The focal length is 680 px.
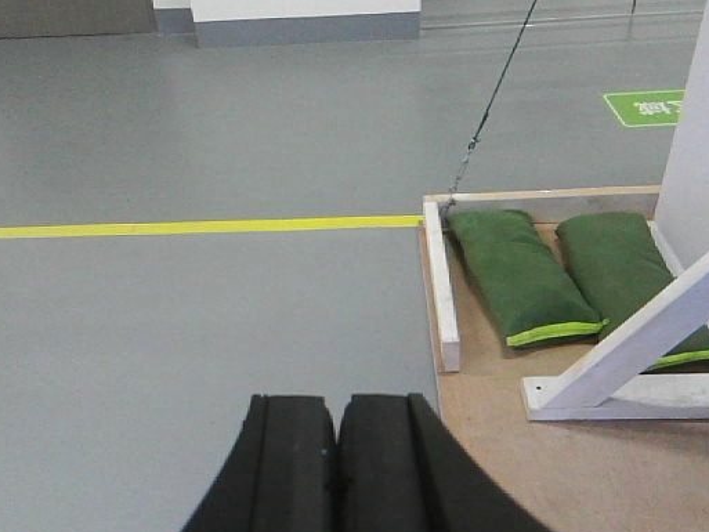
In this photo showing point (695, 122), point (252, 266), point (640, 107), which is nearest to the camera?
point (695, 122)

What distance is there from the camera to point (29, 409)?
1.327m

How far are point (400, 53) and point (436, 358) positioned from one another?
1804mm

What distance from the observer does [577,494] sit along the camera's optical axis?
3.606ft

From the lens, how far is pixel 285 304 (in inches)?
61.09

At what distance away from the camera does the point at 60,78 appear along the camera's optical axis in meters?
2.852

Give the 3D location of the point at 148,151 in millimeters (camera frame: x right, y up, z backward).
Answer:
(-675, 377, -2232)

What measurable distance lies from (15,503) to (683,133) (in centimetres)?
148.1

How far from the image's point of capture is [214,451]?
4.012ft

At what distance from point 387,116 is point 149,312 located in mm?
1163

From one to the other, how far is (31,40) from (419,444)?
3715mm

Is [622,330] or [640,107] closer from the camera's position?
[622,330]

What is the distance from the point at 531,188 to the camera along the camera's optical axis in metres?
1.937

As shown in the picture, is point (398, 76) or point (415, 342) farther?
point (398, 76)

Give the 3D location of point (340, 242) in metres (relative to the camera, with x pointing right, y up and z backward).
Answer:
(-0.035, 0.060, -1.739)

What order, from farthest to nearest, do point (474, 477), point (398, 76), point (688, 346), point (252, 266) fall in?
point (398, 76)
point (252, 266)
point (688, 346)
point (474, 477)

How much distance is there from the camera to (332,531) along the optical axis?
89 mm

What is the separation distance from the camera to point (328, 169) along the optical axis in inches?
81.23

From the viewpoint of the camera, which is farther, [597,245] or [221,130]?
[221,130]

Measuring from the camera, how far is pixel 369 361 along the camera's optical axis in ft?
4.554

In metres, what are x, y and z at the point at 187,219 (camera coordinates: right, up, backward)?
(-0.461, 0.130, -1.877)

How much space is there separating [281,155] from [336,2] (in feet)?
3.548

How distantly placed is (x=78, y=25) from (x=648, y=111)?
2.578 meters
